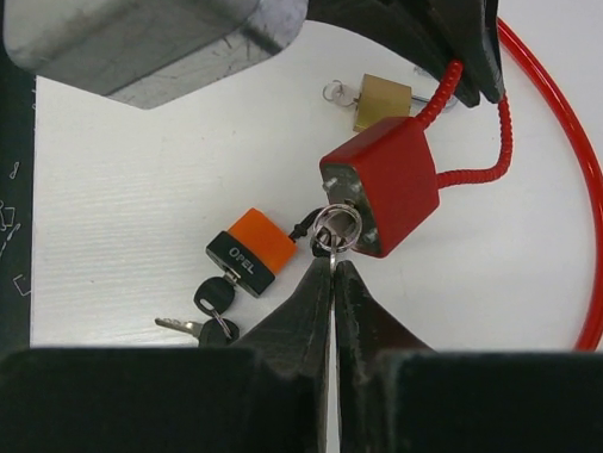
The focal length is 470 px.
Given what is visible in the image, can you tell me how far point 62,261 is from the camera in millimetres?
304

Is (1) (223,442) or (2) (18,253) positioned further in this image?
(2) (18,253)

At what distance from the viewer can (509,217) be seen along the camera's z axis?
355 mm

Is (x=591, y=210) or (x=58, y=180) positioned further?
(x=591, y=210)

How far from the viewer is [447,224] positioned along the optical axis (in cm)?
34.6

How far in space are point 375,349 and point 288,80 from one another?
1.025 ft

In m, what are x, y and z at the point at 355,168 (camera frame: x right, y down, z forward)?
(0.015, -0.016, 0.124)

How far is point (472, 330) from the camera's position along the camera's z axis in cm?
32.7

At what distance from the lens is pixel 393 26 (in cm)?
14.2

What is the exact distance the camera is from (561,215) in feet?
1.190

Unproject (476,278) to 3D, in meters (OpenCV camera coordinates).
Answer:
(0.129, 0.038, 0.337)

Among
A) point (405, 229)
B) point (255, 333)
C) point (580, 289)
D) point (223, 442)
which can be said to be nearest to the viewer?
point (223, 442)

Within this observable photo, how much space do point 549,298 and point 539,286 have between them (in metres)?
0.012

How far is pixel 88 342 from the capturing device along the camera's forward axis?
0.962 feet

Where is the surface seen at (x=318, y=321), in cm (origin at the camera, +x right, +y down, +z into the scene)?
(0.4, 1.9, 9.6)

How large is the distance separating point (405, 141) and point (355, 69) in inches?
10.27

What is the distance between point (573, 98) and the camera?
0.397 meters

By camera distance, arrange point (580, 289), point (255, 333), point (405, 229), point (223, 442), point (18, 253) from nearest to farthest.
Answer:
point (223, 442) < point (255, 333) < point (405, 229) < point (18, 253) < point (580, 289)

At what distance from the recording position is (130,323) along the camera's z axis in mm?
299

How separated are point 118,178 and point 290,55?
16.0 cm

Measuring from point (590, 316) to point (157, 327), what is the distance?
12.23 inches

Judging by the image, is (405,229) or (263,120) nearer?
(405,229)

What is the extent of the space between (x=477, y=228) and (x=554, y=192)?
81mm
